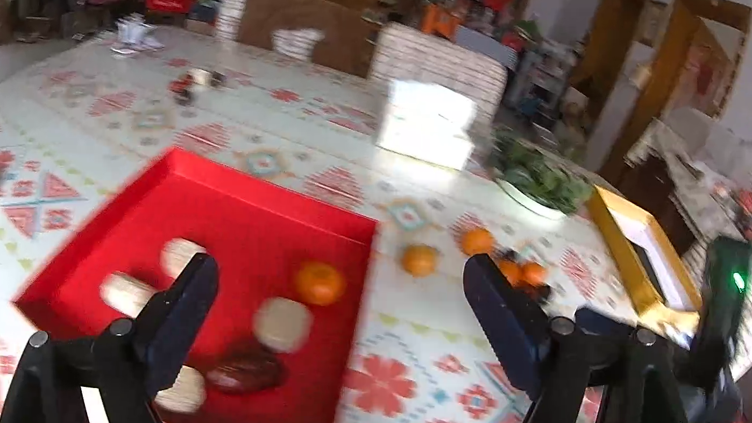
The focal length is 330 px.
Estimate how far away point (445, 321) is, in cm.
26.7
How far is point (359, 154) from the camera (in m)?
0.469
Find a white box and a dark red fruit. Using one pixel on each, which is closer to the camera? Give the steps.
White box: at (427, 125), depth ≈ 47.5 cm
Dark red fruit: at (246, 371), depth ≈ 16.9 cm
Depths: 16.9 < 47.5
Closer to the camera: dark red fruit
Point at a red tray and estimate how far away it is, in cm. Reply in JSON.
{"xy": [215, 178], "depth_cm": 32.0}
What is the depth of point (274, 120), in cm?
48.6
